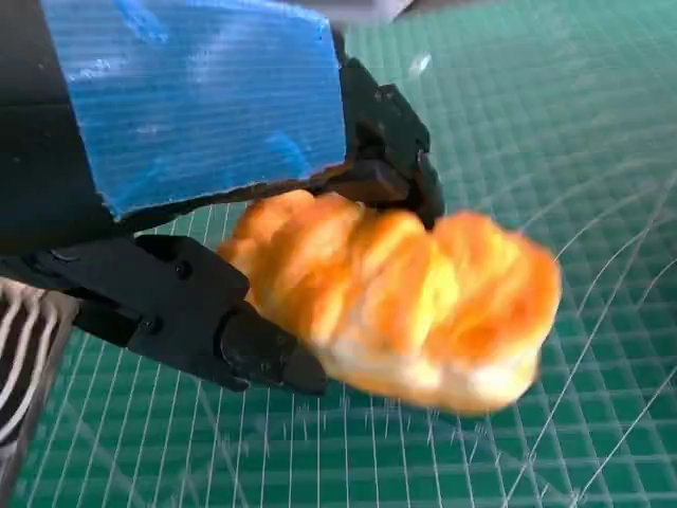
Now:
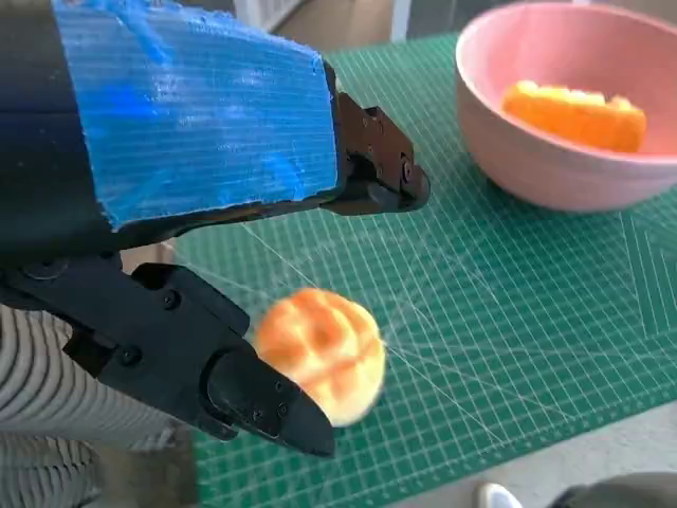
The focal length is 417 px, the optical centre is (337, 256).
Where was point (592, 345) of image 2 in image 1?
out of view
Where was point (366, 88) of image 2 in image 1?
[485, 77]
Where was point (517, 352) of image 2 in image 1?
out of view
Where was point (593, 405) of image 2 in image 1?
out of view
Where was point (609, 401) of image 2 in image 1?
out of view
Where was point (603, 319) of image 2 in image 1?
out of view
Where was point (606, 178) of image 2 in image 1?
out of view
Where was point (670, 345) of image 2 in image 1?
out of view
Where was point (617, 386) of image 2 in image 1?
out of view
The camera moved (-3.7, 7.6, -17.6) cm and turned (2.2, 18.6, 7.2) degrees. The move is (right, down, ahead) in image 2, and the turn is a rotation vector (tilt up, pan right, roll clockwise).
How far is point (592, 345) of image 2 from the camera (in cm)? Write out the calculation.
Same point in image 1: out of view, so can't triangulate
Estimated depth ≈ 26.5 cm
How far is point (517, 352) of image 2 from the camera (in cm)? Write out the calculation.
Same point in image 1: out of view, so can't triangulate
Estimated depth ≈ 26.1 cm
